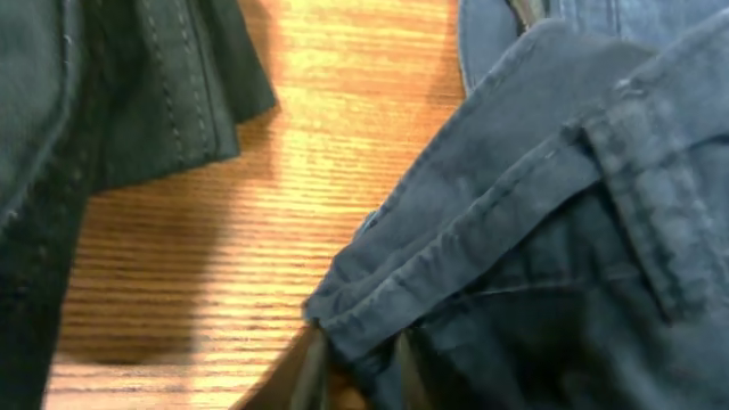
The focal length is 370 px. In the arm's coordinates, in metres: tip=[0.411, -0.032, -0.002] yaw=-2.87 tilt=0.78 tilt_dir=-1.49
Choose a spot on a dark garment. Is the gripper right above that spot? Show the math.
Dark garment: pixel (132, 79)
Spot straight below the gripper: (361, 336)
Offset right in the image: about -0.054 m
Offset up in the image: about 0.051 m
Image right, in the arm's axes = (cos(yaw), sin(yaw)) = (cos(-2.87), sin(-2.87)) = (-0.963, -0.268)
Image up, in the arm's axes = (-sin(yaw), cos(yaw)) = (0.268, -0.963)
Move = offset right * image right + offset up * image up = -0.054 * (-0.963, -0.268) + 0.051 * (0.268, -0.963) = (0.066, -0.035) m
Goal = tip + move = (0.411, -0.032) + (0.066, -0.035) = (0.477, -0.067) m
Distance to move = sqrt(0.066^2 + (-0.035)^2) = 0.075 m
Lined up (within 0.02 m)? 0.075 >= 0.02, so no
